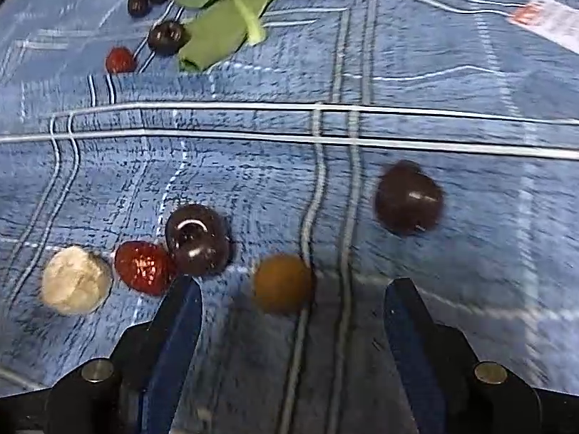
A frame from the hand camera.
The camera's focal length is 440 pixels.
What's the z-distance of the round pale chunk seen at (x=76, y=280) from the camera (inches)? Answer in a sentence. The round pale chunk seen at (x=76, y=280) appears at a camera distance of 6.4 in.
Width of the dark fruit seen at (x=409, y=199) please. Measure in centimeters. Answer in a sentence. A gripper closing on the dark fruit seen at (x=409, y=199) needs an opening of about 2.7 cm.
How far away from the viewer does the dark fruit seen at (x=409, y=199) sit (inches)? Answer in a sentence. In camera coordinates, the dark fruit seen at (x=409, y=199) has a depth of 6.2 in.
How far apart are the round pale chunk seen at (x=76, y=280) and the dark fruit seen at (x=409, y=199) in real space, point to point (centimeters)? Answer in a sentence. The round pale chunk seen at (x=76, y=280) and the dark fruit seen at (x=409, y=199) are 13.7 cm apart.
